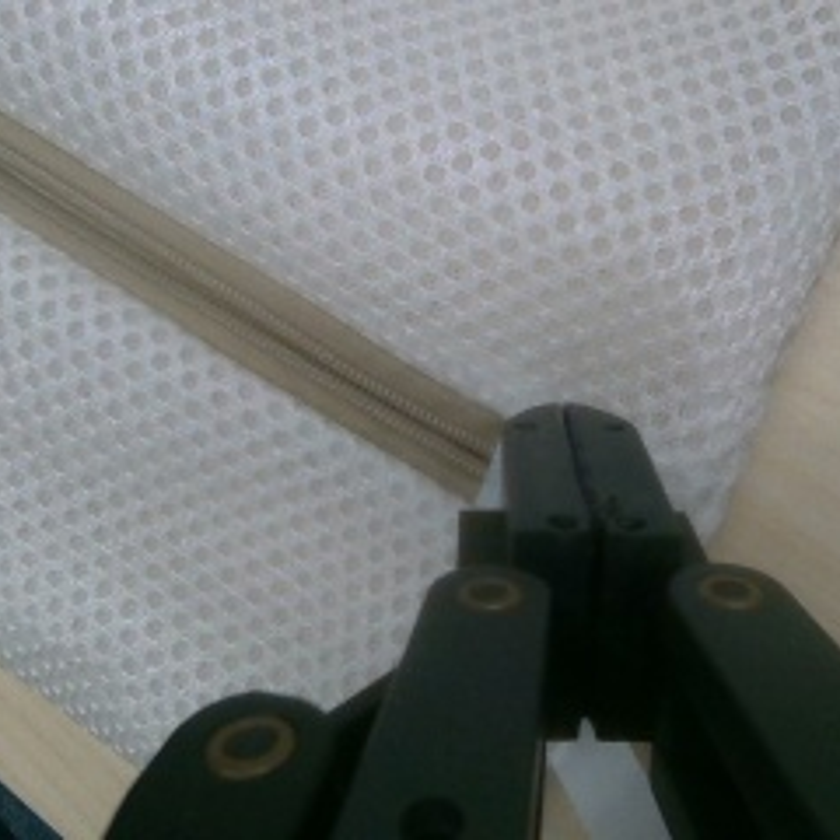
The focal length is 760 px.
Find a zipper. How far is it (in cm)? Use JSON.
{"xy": [260, 323], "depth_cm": 11.5}
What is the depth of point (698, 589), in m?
0.067
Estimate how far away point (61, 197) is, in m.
0.129
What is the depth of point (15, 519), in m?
0.124
